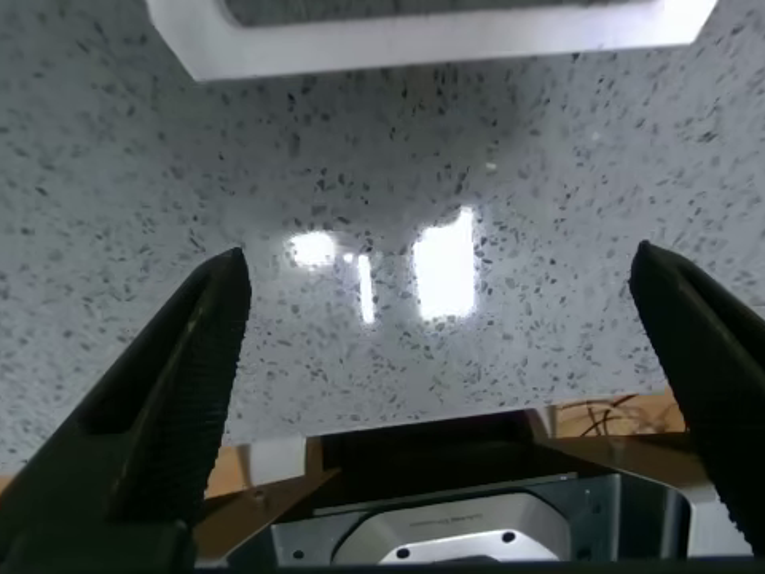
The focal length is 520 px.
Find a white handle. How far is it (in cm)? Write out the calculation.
Location: (223, 50)
Endpoints: (166, 40), (692, 40)
Size in pixels = 692 − 166 = 526 px
Actual size ≈ 13.4 cm
Distance from the camera = focal length × actual size / size in pixels = 520 × 13.4 / 526 = 13.2 cm
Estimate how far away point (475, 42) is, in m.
0.131
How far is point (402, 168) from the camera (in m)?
0.172
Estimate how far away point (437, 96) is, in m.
0.165
